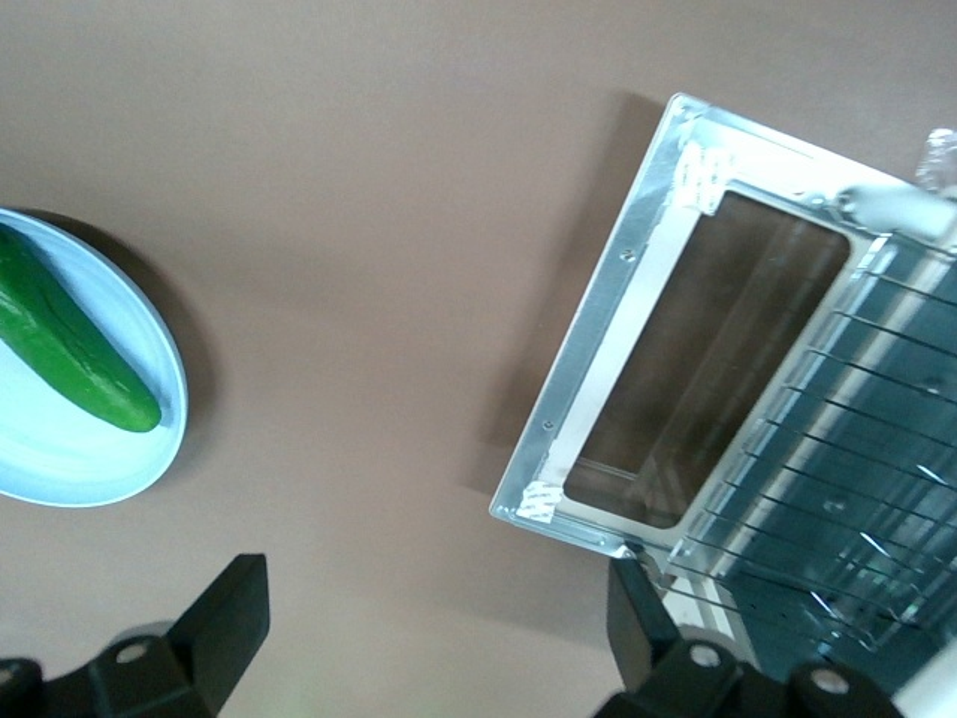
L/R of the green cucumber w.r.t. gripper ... left
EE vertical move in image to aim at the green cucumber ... up
